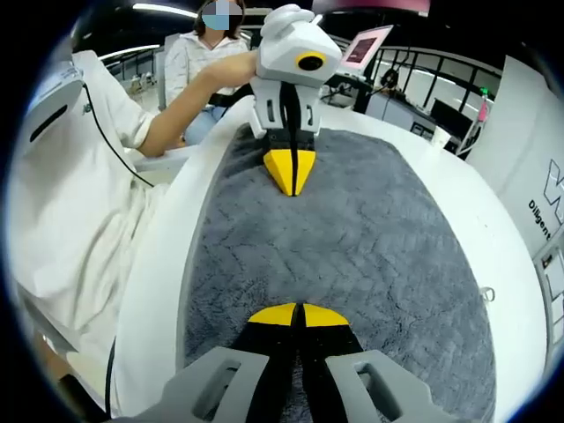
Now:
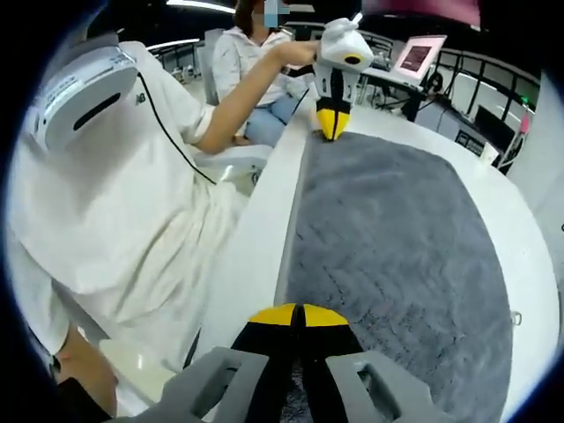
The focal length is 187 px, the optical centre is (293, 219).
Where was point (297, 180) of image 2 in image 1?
[212, 170]
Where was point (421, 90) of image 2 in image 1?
[364, 80]
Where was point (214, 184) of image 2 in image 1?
[151, 186]
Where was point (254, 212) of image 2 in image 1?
[168, 204]
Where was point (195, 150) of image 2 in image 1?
[137, 154]
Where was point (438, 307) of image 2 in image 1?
[373, 289]
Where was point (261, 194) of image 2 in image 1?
[177, 186]
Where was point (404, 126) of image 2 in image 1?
[343, 114]
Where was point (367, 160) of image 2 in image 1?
hidden
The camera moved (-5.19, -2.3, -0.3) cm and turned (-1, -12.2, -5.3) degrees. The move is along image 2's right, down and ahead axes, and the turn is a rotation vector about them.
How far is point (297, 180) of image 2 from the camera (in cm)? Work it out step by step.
Same point in image 1: (212, 170)
Lens distortion: too large to triangulate
Estimated depth ≈ 22.7 cm
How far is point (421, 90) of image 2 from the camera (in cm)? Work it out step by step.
Same point in image 1: (364, 80)
Lens distortion: too large to triangulate
Estimated depth ≈ 38.5 cm
